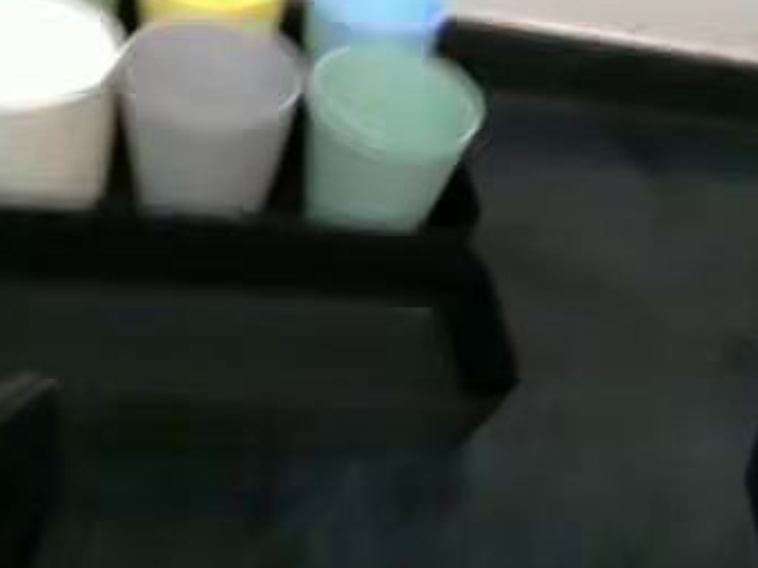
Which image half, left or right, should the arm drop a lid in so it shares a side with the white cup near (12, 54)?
left

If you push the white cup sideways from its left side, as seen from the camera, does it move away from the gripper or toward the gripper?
toward the gripper

